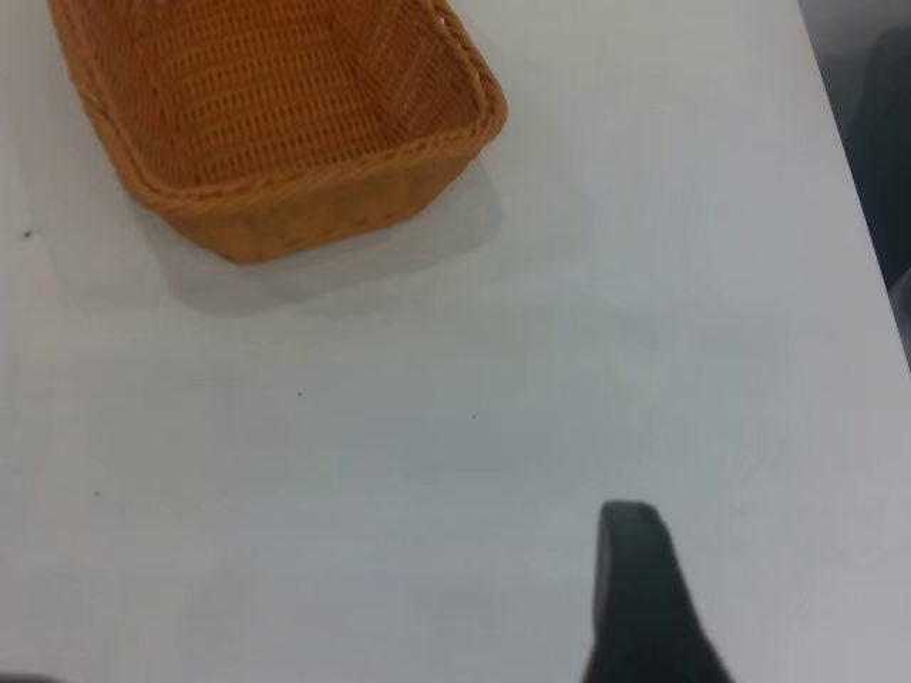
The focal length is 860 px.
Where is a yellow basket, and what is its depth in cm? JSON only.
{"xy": [271, 121], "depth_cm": 55.5}
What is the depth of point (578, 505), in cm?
44.5
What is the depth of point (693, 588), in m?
0.429
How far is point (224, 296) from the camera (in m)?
0.492
